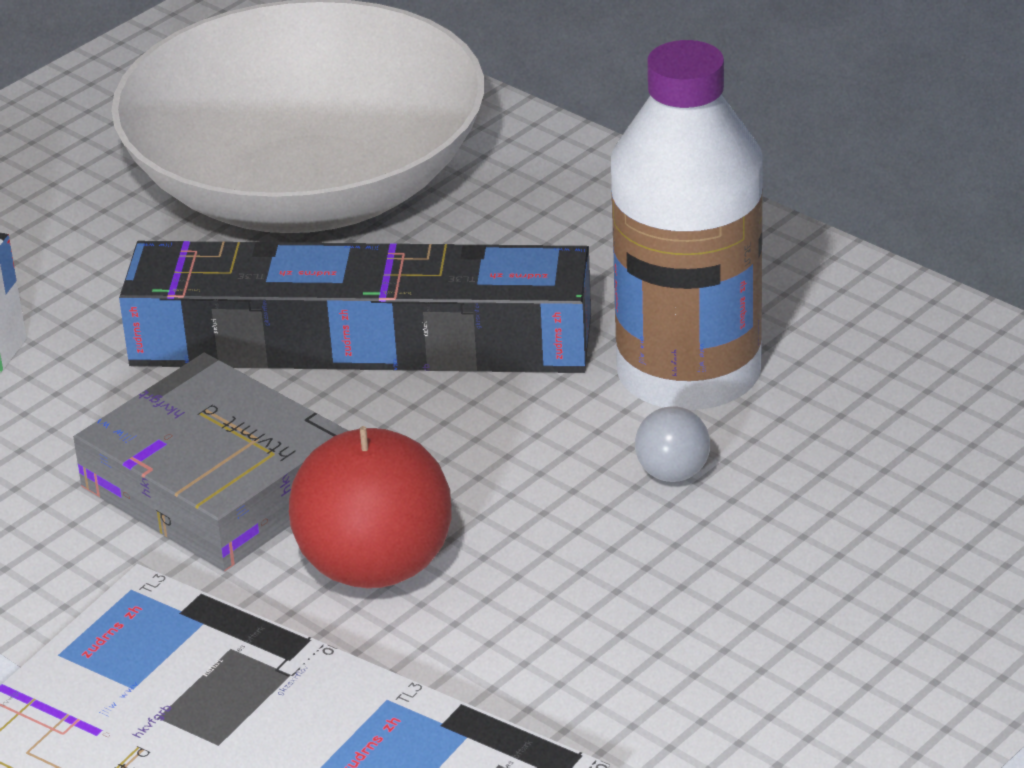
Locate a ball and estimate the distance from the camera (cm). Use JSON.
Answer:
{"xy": [672, 444], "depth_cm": 121.8}

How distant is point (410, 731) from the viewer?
1113 millimetres

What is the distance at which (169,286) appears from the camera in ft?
4.256

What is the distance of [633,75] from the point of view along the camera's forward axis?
3.235 m

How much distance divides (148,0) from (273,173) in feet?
6.657

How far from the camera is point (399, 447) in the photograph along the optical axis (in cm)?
117.2

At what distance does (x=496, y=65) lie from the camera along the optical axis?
10.706 feet

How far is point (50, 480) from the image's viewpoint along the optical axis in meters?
1.256

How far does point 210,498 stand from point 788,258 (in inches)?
12.03

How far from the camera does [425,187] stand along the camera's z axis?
141.7cm

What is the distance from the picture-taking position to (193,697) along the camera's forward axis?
3.716ft

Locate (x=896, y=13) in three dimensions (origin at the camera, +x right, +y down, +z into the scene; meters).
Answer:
(0.414, -0.399, 3.313)

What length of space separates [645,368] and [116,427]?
0.218 meters

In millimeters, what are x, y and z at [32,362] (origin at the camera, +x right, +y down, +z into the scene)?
(-206, -9, 1322)

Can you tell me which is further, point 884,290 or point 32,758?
point 884,290

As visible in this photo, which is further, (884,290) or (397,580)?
(884,290)

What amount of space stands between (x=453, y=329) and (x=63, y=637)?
0.226m

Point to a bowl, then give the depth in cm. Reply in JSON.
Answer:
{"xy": [299, 112], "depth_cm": 146.0}
